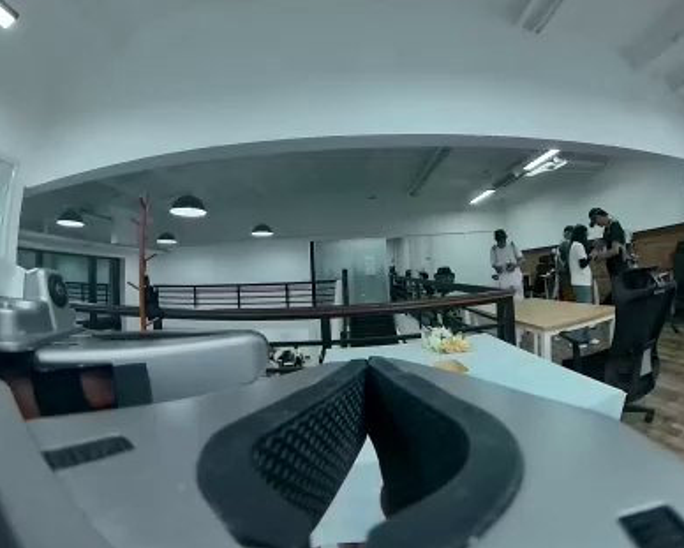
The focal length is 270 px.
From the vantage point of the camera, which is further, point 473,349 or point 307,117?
point 307,117

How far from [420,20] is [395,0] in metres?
0.30

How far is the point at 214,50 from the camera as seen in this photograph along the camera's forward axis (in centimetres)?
167.3

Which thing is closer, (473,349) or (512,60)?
(473,349)

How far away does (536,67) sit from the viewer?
62.31 inches

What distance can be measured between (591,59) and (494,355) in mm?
3202

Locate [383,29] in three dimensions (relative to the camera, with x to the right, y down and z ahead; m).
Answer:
(0.304, -1.993, 1.615)

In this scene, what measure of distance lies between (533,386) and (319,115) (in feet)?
6.44

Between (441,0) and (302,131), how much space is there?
182.0 cm

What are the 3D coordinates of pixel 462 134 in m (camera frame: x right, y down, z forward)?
(0.865, -0.986, 1.626)

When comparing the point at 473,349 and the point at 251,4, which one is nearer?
the point at 473,349

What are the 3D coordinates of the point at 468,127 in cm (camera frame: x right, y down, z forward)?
(91.4, -104.9, 162.0)

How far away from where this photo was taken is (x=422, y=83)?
164.4cm

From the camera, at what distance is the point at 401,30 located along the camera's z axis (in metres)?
1.61

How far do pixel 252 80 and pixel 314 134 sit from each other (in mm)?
727

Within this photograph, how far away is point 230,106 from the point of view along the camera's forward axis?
170.5cm

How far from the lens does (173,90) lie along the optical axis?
1718 mm

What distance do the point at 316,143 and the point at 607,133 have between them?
8.718 feet

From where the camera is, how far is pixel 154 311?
1.49 metres

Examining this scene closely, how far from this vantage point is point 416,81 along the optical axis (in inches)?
64.82

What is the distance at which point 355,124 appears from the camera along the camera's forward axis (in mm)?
1666
